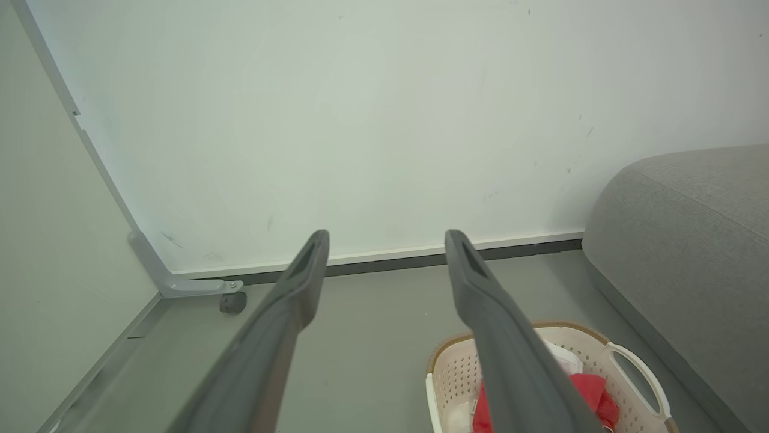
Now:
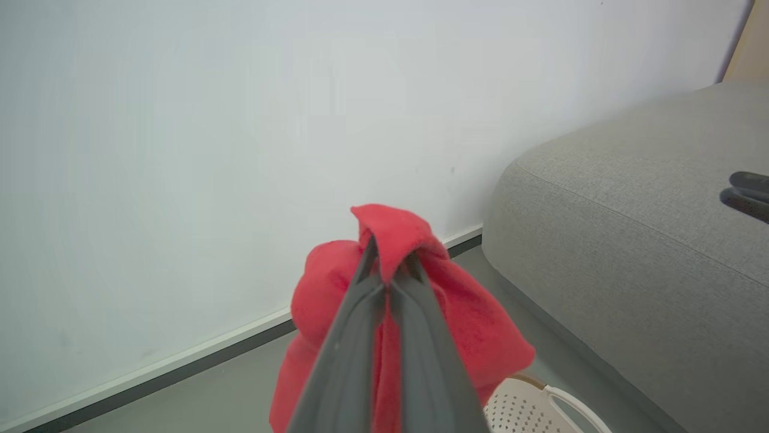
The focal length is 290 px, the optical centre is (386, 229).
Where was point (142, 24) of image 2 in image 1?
[370, 34]
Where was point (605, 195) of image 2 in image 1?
[708, 196]
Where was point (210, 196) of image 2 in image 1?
[377, 152]
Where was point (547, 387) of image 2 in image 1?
[610, 343]
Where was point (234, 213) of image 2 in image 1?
[388, 167]
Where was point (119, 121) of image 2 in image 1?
[341, 93]
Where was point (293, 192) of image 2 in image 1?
[431, 160]
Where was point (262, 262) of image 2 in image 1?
[396, 209]
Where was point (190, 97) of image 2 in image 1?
[385, 83]
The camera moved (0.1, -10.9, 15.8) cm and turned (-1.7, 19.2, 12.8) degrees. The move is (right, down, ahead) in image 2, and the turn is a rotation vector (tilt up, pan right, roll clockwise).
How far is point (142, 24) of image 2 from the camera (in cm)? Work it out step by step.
Match in image 1: (370, 34)
Lens distortion: too large to triangulate
Depth ≈ 31.7 cm
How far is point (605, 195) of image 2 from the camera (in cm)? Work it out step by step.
Match in image 1: (708, 196)
Lens distortion: too large to triangulate
Depth ≈ 39.8 cm
